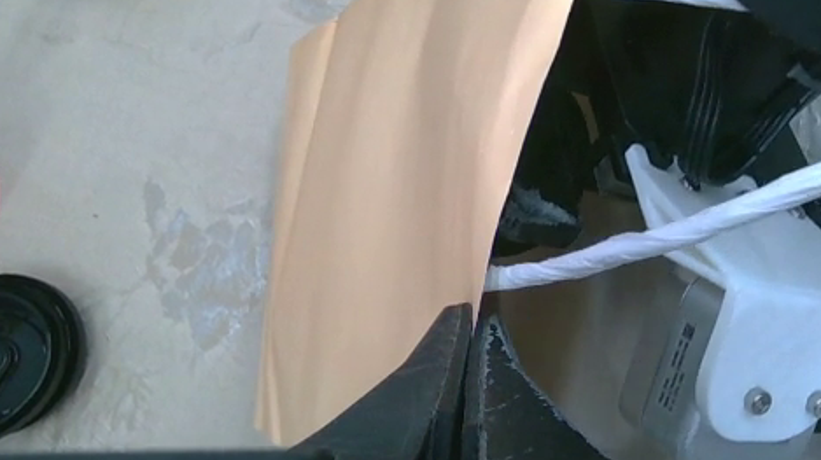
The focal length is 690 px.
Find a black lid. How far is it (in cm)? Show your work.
Position in the image: (11, 331)
Opposite edges: (11, 277), (11, 431)
Size in the image = 431 − 277 = 154 px
Physical size ≈ 8.5 cm
Distance from the camera = focal length × physical size ÷ size in the image = 690 × 8.5 ÷ 154 = 38.1 cm
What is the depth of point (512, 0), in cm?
14.5
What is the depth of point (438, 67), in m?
0.171
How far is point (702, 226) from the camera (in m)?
0.142
